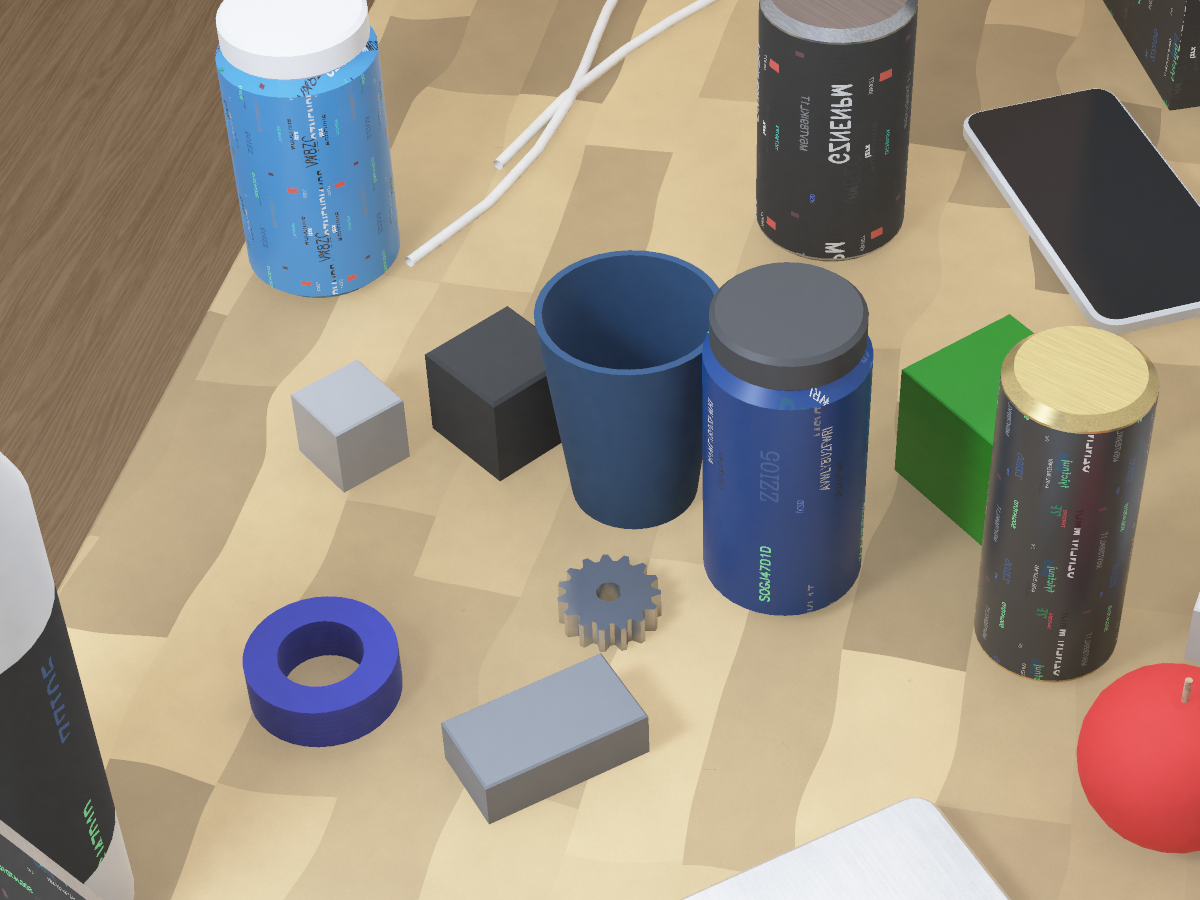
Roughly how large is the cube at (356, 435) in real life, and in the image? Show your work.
Actual size ≈ 4.4 cm
Edge pixels: (324, 377), (377, 473)
Size in the image = sqrt((377 - 324)^2 + (473 - 377)^2) = 110 px
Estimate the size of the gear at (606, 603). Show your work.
Actual size ≈ 3.9 cm
Edge pixels: (557, 603), (660, 603)
Size in the image = 660 - 557 = 103 px
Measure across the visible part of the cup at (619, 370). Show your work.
Actual size ≈ 10.9 cm
Edge pixels: (605, 524), (631, 250)
Size in the image = sqrt((631 - 605)^2 + (524 - 250)^2) = 275 px
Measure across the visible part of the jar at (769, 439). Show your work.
Actual size ≈ 6.0 cm
Edge pixels: (702, 439), (868, 439)
Size in the image = 868 - 702 = 166 px
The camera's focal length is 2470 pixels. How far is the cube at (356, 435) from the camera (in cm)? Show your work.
Depth = focal length * actual size / size in the image = 2470 * 4.4 / 110 = 98.8 cm
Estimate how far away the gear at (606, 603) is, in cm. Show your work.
Depth = focal length * actual size / size in the image = 2470 * 3.9 / 103 = 93.5 cm
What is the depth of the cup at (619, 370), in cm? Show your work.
Depth = focal length * actual size / size in the image = 2470 * 10.9 / 275 = 97.9 cm
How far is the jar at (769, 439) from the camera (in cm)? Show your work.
Depth = focal length * actual size / size in the image = 2470 * 6.0 / 166 = 89.3 cm
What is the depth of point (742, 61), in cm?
120.2
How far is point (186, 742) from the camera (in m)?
0.903
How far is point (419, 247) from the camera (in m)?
1.099
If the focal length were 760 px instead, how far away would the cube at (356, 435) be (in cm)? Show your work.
Depth = focal length * actual size / size in the image = 760 * 4.4 / 110 = 30.4 cm
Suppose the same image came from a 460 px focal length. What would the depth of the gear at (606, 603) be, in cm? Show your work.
Depth = focal length * actual size / size in the image = 460 * 3.9 / 103 = 17.4 cm
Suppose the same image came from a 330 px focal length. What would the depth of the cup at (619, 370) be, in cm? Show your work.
Depth = focal length * actual size / size in the image = 330 * 10.9 / 275 = 13.1 cm
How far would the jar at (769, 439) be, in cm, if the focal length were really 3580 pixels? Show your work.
Depth = focal length * actual size / size in the image = 3580 * 6.0 / 166 = 129.4 cm
